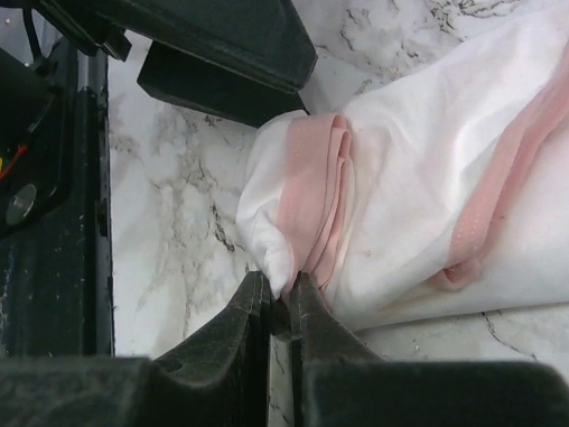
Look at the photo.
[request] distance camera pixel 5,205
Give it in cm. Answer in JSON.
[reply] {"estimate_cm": 30.9}
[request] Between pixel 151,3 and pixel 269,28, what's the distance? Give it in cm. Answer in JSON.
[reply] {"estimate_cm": 3.2}
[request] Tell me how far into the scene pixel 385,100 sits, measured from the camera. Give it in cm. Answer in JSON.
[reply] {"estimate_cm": 15.4}
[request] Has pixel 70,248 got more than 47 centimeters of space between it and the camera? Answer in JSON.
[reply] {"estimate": false}
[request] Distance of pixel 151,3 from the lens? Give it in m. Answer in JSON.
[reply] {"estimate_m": 0.122}
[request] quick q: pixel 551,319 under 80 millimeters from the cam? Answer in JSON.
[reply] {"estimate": false}
